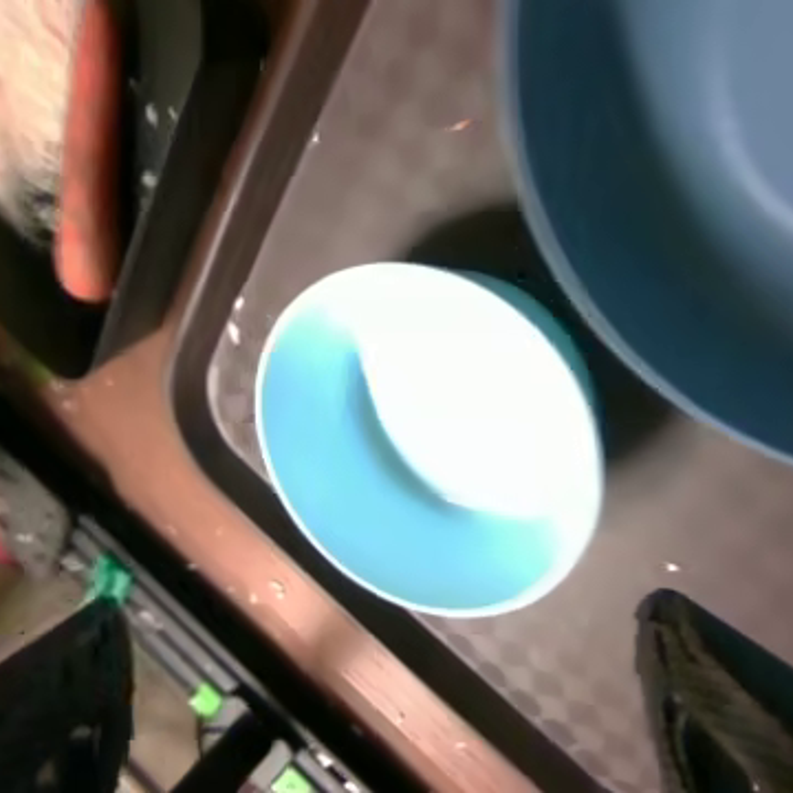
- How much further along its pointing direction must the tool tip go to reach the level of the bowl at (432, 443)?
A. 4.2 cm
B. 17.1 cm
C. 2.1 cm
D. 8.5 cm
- B
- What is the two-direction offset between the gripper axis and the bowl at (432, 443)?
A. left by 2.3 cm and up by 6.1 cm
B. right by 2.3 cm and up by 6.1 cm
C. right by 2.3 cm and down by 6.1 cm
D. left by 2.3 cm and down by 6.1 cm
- C
